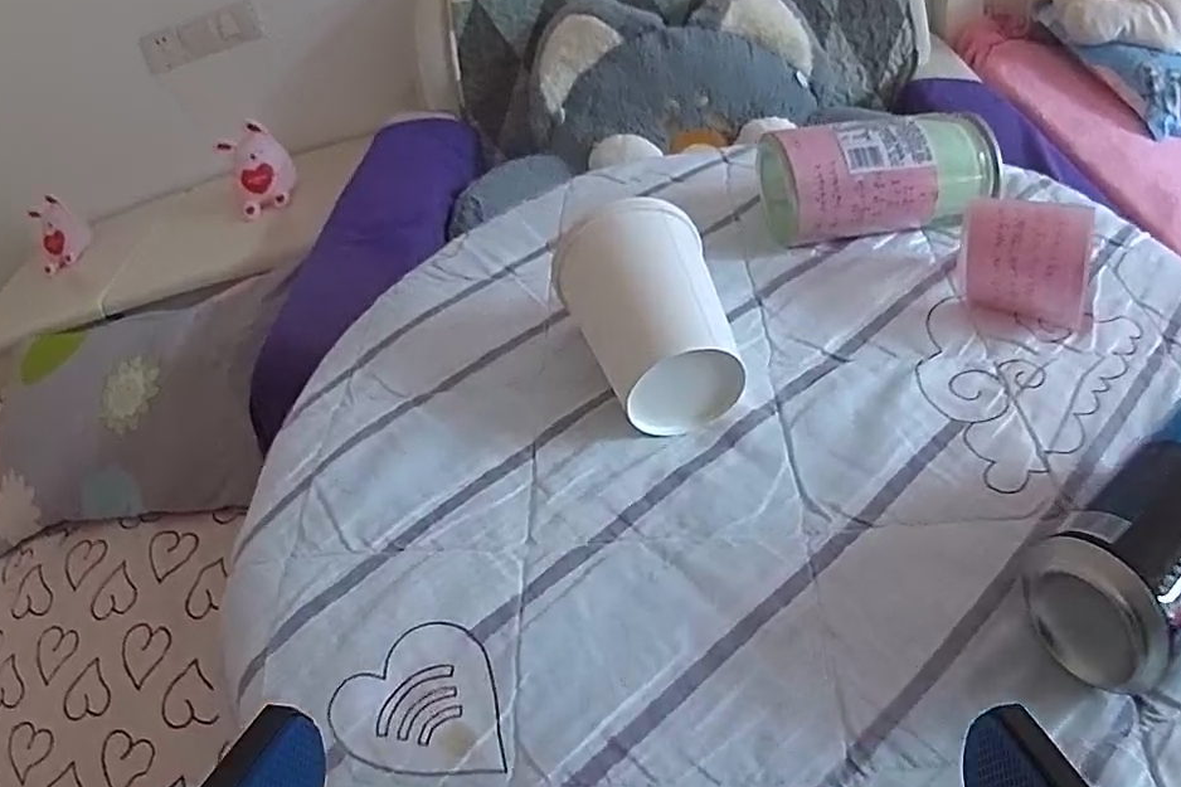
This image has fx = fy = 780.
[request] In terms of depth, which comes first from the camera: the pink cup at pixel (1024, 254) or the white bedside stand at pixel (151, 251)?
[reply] the pink cup
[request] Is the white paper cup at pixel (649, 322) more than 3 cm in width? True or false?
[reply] true
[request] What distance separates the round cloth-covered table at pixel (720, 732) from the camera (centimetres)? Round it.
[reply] 24 cm
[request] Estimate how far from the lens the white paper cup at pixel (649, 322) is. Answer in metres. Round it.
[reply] 0.31 m
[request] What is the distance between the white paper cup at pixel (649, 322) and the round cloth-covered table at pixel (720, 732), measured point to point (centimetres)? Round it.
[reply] 16 cm
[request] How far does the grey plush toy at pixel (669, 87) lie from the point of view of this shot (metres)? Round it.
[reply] 0.88 m
